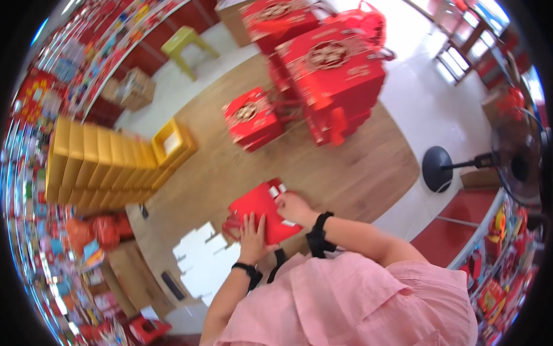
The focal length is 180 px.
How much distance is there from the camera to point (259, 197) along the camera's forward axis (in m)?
0.565

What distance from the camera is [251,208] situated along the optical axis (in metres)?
0.575

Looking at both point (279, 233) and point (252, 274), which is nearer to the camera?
point (252, 274)

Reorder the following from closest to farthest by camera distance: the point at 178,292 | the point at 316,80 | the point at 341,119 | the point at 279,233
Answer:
the point at 316,80 → the point at 341,119 → the point at 279,233 → the point at 178,292

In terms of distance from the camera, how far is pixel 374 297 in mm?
155

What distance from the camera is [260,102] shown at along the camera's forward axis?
0.487 meters

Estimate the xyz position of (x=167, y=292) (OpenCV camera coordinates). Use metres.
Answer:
(-0.540, 0.590, 0.628)

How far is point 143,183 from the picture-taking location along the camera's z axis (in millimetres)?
568

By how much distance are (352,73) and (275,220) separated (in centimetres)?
45.2

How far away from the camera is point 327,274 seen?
0.800 feet

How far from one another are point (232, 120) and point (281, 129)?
6.77 inches

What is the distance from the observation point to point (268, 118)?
482 millimetres

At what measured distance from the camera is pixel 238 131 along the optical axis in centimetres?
50.0

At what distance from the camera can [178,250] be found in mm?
625

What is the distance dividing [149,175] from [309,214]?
0.574 m

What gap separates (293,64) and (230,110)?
0.312 metres

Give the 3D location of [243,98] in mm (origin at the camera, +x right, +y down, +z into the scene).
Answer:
(-98, -222, 505)

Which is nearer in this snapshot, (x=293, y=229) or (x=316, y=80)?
(x=316, y=80)

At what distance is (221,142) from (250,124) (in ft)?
0.670

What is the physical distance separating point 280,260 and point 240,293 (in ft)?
0.671

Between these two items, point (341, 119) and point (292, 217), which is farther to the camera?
point (292, 217)

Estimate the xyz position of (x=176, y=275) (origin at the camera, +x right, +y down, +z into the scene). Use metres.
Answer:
(-0.444, 0.453, 0.620)

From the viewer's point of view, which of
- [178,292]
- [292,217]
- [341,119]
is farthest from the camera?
[178,292]
